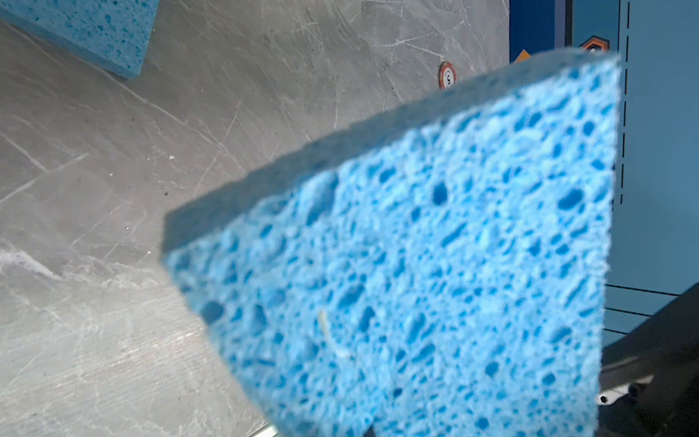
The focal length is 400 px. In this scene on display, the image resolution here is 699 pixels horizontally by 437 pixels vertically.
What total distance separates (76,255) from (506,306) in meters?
0.226

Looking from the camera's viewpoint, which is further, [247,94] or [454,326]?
[247,94]

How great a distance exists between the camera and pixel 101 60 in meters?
0.211

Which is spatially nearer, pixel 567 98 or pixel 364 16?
pixel 567 98

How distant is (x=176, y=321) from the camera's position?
26.3cm

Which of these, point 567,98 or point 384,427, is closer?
point 567,98

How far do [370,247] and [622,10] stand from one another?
72.6 cm

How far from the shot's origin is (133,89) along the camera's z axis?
235 millimetres

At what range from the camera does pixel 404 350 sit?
8.1 centimetres

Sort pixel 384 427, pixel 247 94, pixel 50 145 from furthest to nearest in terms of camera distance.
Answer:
pixel 247 94, pixel 50 145, pixel 384 427

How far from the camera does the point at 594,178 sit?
0.075m

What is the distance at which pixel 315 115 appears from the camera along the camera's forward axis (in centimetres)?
34.2

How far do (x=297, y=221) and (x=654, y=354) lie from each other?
0.118 m

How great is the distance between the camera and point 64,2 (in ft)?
0.641

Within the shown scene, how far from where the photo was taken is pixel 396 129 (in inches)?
2.65

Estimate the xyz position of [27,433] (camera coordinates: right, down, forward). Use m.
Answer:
(-0.166, 0.104, 0.208)

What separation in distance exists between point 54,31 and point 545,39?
69.6cm

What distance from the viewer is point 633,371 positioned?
0.119 meters

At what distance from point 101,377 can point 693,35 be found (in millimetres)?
761

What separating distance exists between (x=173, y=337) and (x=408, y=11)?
374mm

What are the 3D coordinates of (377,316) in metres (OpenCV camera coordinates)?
(0.005, 0.017, 0.076)

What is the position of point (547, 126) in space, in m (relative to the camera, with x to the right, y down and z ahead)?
(0.034, -0.015, 0.069)

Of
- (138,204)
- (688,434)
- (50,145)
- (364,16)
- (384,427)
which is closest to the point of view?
(384,427)
